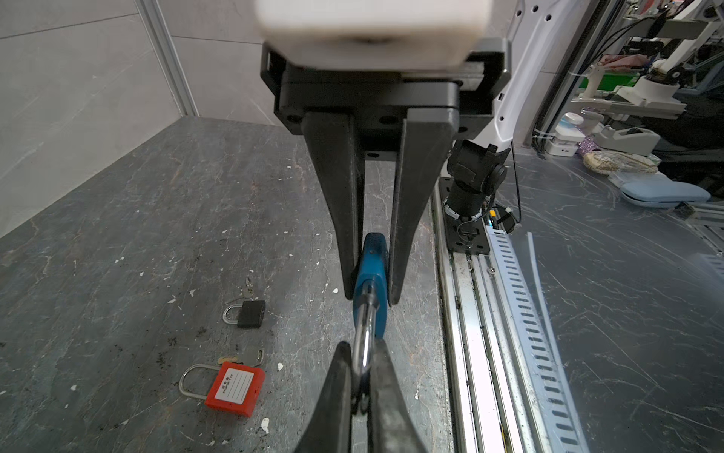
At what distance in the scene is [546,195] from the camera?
1.819 ft

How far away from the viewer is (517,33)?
310mm

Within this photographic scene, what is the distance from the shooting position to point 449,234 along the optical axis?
0.451 metres

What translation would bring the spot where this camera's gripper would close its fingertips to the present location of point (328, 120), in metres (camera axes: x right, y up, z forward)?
(-0.012, 0.085, 0.004)

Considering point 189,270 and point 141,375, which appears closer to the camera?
point 141,375

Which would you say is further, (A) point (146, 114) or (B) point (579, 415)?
(A) point (146, 114)

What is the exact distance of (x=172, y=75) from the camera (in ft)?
2.337

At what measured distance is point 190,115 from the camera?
75.6 centimetres

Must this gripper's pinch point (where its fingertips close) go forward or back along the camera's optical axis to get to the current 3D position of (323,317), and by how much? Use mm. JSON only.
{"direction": "forward", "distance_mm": 251}

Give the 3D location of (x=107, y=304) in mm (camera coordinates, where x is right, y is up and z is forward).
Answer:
(-343, -114, 342)

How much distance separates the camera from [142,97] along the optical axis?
25.33 inches

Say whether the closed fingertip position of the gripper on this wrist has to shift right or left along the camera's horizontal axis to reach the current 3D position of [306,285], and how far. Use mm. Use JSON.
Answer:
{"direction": "left", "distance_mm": 81}

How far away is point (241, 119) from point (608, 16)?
36.67 inches

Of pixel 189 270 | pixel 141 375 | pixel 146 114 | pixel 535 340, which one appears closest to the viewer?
pixel 141 375

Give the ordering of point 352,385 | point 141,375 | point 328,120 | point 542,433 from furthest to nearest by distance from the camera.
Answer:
point 141,375, point 542,433, point 328,120, point 352,385

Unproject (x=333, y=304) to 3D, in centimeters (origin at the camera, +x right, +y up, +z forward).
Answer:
(-4.0, -11.8, 35.9)

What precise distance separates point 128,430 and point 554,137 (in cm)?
93.5

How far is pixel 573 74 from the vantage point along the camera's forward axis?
58.8 cm

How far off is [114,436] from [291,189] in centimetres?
39.3

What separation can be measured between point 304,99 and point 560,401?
39.4cm

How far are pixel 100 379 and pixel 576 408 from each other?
1.750 feet

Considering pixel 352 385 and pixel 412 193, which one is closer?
pixel 352 385

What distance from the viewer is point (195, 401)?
27.4 centimetres

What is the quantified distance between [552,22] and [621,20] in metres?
0.413

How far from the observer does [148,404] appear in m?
0.270

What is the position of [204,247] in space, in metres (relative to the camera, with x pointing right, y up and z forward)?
(-0.259, -0.050, 0.418)

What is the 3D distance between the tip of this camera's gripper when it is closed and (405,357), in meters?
0.255
